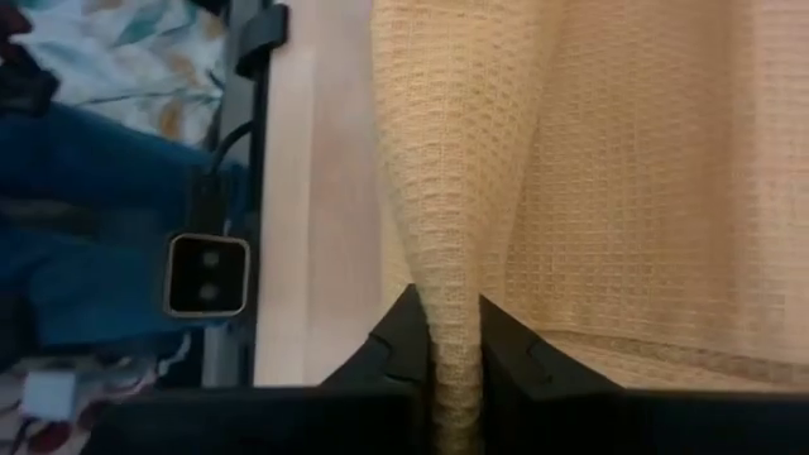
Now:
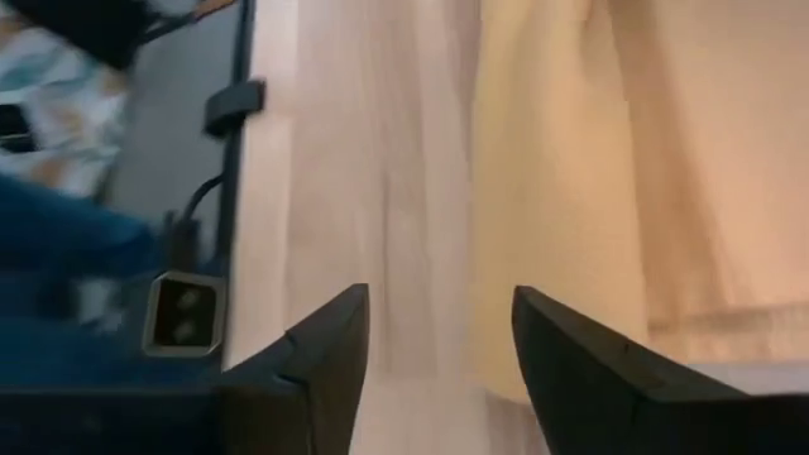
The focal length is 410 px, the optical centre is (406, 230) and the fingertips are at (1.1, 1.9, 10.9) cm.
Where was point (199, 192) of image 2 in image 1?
[226, 142]
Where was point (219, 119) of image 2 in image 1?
[247, 56]
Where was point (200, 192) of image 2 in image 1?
[227, 142]
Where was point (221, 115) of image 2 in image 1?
[249, 52]
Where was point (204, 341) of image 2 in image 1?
[231, 303]
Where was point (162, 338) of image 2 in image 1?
[179, 304]
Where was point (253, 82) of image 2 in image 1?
[277, 8]
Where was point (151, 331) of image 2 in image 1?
[168, 296]
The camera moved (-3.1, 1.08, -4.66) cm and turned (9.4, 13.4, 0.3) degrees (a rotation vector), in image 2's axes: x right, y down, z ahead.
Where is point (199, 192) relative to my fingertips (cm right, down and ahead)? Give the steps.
Same point in image 1: (226, 142)
Lens distortion: small
Corrected for the turn = (226, 142) rotated by (-9.4, -13.4, -0.3) degrees = (102, 205)
Parallax in x = 102 - 199 = -97 px
Pixels from centre = 102 - 406 = -304 px
Depth = (focal length * move right - pixels from centre * move ahead) / parallax = (410 * (-3.1) - (-304) * (-4.66)) / (-97) = (-1271 - 1416.64) / (-97) = -2687.64 / (-97) = 27.7 cm
Right of the camera = (x - centre x) * depth / focal length = (199 - 406) * 27.7 / 410 = -14.0 cm
Down from the camera = (y - centre y) * depth / focal length = (192 - 230) * 27.7 / 410 = -2.6 cm
From the fingertips = (right, down, depth) - fingertips = (-14.0, -2.6, 27.7) - (1.1, 1.9, 10.9) = (-15.1, -4.5, 16.8) cm
Between the fingers? no
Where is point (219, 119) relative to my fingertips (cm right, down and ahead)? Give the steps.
Same point in image 1: (247, 56)
Lens distortion: small
Corrected for the turn = (247, 56) rotated by (-9.4, -13.4, -0.3) degrees = (136, 116)
Parallax in x = 136 - 219 = -83 px
Pixels from centre = 136 - 406 = -270 px
Depth = (focal length * move right - pixels from centre * move ahead) / parallax = (410 * (-3.1) - (-270) * (-4.66)) / (-83) = (-1271 - 1258.2) / (-83) = -2529.2 / (-83) = 30.5 cm
Right of the camera = (x - centre x) * depth / focal length = (219 - 406) * 30.5 / 410 = -13.9 cm
Down from the camera = (y - centre y) * depth / focal length = (119 - 230) * 30.5 / 410 = -8.3 cm
From the fingertips = (right, down, depth) - fingertips = (-13.9, -8.3, 30.5) - (1.1, 1.9, 10.9) = (-15.0, -10.2, 19.6) cm
Between the fingers? no
